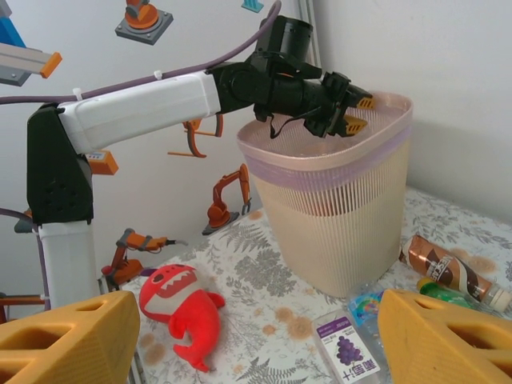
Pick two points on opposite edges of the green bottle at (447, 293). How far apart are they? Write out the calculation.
True span ~ 7.4 cm
Edge pixels: (417, 283), (465, 299)
Apparent span = sqrt((465 - 417)**2 + (299 - 283)**2) = 51 px
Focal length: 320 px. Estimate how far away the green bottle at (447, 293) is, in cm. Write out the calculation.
Depth = focal length * true span / apparent span = 320 * 7.4 / 51 = 46.4 cm
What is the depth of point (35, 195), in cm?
34.7
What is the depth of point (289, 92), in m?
0.444
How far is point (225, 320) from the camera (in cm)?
59.1
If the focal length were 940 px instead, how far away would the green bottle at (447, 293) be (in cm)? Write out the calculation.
Depth = focal length * true span / apparent span = 940 * 7.4 / 51 = 136.4 cm
